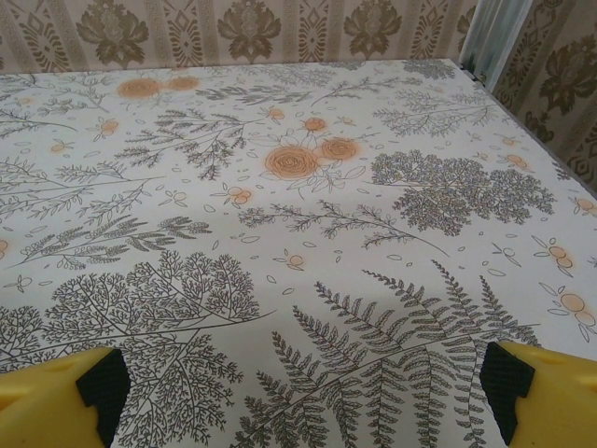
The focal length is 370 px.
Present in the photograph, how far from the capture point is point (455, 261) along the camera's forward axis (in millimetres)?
217

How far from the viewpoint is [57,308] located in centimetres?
18.6

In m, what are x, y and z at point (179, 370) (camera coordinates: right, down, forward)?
(-0.056, 0.068, 0.168)

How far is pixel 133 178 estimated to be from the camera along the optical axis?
0.257 metres

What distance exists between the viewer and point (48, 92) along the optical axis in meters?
0.331

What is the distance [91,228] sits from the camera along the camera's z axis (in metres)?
0.224

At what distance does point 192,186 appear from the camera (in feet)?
0.833

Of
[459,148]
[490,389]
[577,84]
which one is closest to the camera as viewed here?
[490,389]

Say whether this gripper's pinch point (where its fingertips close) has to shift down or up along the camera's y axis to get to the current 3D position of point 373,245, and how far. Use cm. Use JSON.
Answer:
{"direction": "up", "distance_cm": 2.3}

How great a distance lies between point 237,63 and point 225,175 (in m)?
0.218

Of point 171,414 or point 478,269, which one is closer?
point 171,414

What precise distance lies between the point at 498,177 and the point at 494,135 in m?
0.061

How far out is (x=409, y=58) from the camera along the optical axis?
0.452 meters

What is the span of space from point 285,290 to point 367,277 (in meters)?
0.047

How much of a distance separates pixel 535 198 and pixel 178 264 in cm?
24.8

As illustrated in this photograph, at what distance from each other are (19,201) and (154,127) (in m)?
0.111

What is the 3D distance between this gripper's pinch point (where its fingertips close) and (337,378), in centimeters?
8.5

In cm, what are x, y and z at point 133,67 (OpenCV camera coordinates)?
(-18.6, -17.4, 40.2)

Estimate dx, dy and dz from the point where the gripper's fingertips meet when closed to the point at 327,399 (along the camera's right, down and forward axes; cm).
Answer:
(1.1, 4.3, 6.8)

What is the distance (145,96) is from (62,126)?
0.074 m

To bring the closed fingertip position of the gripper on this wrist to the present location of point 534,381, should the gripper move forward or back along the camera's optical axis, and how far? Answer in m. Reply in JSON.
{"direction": "back", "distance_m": 0.018}

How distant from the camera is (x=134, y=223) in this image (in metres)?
0.228

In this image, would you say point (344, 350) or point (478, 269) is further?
point (478, 269)

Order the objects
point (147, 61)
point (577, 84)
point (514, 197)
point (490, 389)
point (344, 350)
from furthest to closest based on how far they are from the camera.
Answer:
point (147, 61)
point (577, 84)
point (514, 197)
point (344, 350)
point (490, 389)

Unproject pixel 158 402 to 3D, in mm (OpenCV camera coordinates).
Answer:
(-63, 78, 158)

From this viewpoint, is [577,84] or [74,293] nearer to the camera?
[74,293]

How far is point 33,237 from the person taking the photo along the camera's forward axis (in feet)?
0.712
